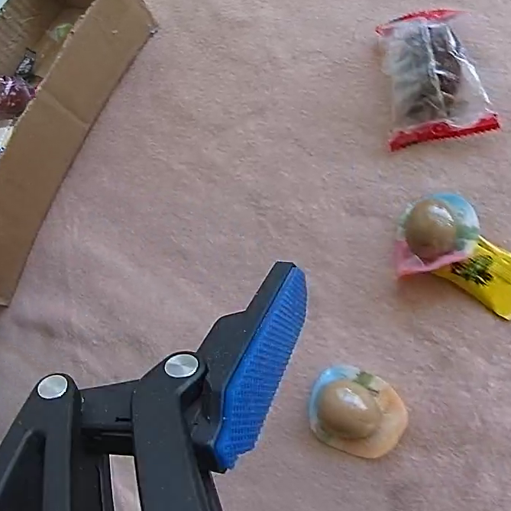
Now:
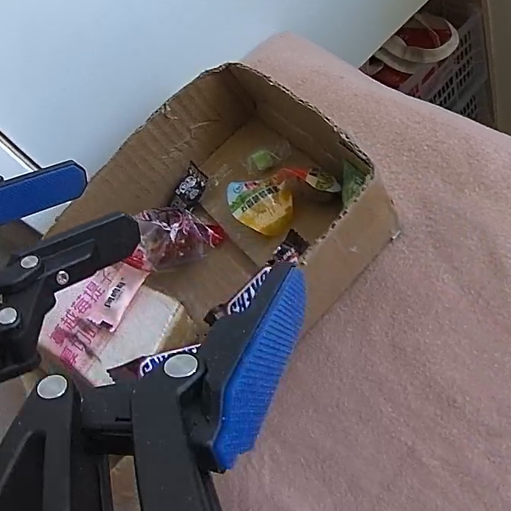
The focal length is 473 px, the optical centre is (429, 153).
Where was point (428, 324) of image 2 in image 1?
[173, 73]
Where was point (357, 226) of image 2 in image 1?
[113, 11]
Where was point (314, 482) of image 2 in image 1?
[105, 222]
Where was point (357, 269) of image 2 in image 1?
[126, 56]
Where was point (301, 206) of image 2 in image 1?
hidden
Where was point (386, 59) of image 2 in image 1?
out of view
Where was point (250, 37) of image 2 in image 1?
out of view
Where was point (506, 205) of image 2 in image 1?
out of view
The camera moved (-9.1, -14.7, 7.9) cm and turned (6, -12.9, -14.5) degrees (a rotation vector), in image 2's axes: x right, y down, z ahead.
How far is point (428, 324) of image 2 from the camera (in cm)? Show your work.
Same point in image 1: (173, 73)
Lens distortion: too large to triangulate
Estimated depth ~ 24.1 cm
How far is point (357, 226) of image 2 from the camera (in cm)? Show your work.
Same point in image 1: (113, 11)
Lens distortion: too large to triangulate
Estimated depth ~ 23.1 cm
